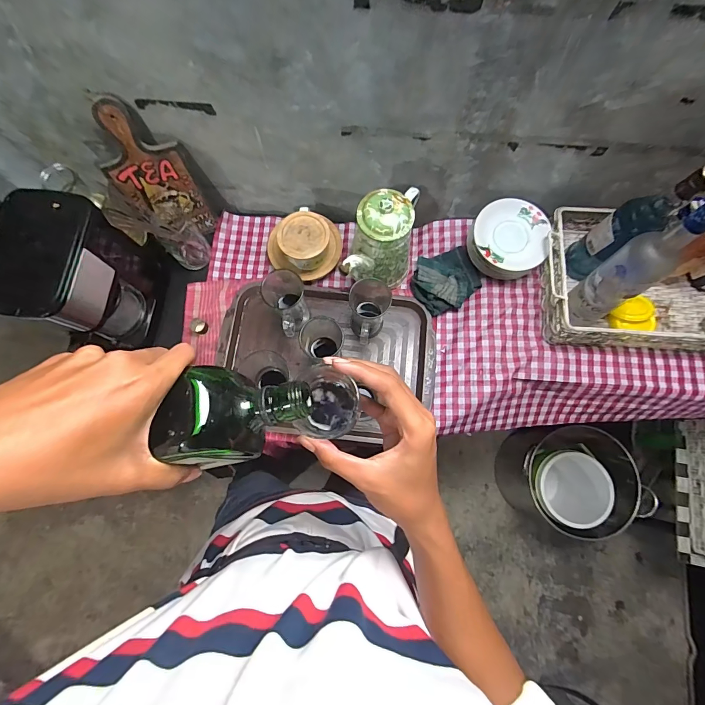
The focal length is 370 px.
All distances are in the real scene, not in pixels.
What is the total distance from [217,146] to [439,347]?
57.7 cm

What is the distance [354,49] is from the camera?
48.6cm

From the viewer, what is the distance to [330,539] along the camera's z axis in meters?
0.418

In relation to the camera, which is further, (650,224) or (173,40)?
(650,224)

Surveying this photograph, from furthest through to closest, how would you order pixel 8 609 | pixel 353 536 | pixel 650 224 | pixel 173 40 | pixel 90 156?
pixel 8 609 > pixel 90 156 > pixel 650 224 > pixel 173 40 > pixel 353 536

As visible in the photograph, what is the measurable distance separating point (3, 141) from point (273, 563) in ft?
3.038

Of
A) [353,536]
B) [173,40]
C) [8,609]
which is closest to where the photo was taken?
[353,536]

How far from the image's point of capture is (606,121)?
1.843 ft

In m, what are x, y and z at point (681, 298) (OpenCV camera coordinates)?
(0.665, -0.108, 0.740)

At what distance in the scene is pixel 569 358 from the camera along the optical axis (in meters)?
0.717

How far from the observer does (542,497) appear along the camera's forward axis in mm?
1119

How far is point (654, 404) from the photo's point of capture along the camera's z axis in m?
0.743

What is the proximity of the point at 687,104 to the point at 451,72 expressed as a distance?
34.5 cm

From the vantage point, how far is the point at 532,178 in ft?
2.259

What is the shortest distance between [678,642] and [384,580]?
5.452 ft

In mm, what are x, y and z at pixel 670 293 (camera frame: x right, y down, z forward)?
(650, -120, 749)

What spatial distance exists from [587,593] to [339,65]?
1739 millimetres

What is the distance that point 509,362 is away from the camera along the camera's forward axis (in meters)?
0.717

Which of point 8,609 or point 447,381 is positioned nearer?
point 447,381

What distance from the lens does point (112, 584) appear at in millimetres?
1344

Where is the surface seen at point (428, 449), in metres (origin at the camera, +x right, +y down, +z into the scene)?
(0.057, 0.073, 0.276)

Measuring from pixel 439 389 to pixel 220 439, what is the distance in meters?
0.545

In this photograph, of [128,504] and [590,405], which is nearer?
[590,405]
